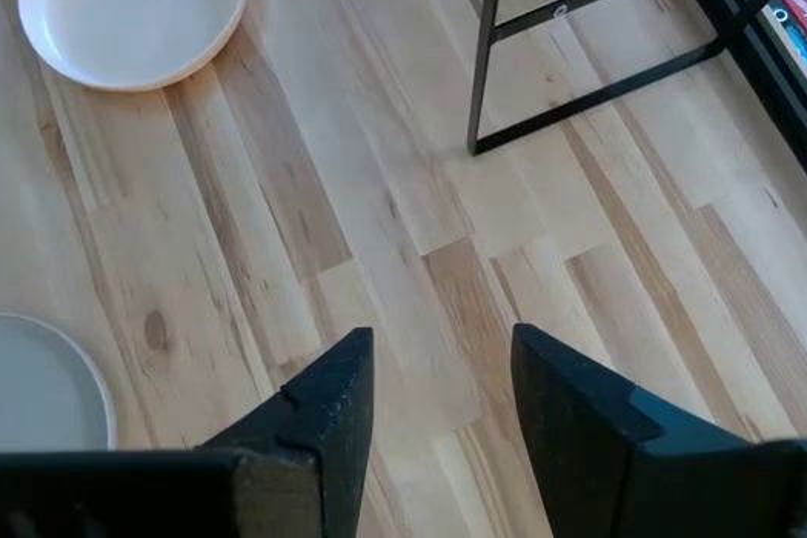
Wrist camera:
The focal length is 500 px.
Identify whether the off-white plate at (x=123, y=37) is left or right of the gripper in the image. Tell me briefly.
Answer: To line up with the off-white plate at (x=123, y=37), the gripper must shift left.
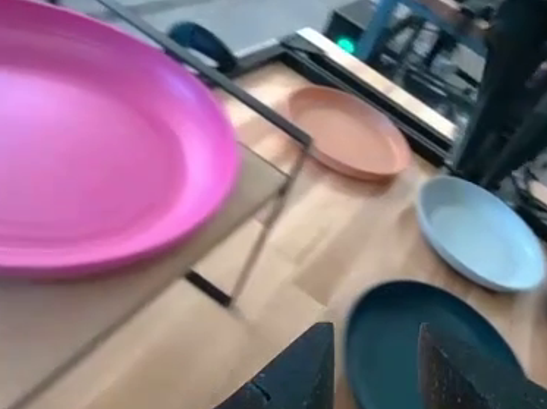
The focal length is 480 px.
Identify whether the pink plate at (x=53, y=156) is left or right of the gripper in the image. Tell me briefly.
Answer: To line up with the pink plate at (x=53, y=156), the gripper must shift left.
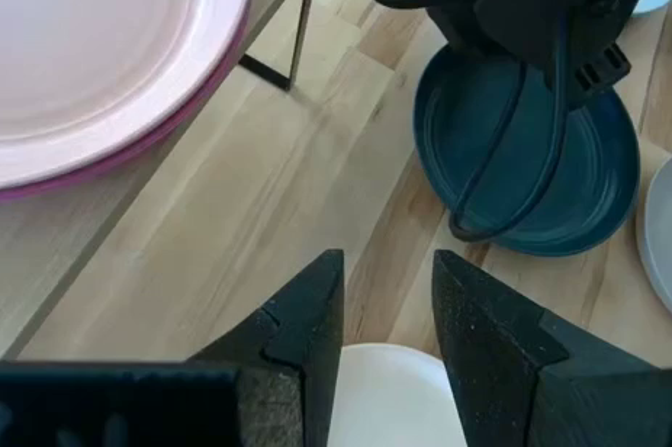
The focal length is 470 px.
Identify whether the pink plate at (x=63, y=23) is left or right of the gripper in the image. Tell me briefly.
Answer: To line up with the pink plate at (x=63, y=23), the gripper must shift left.
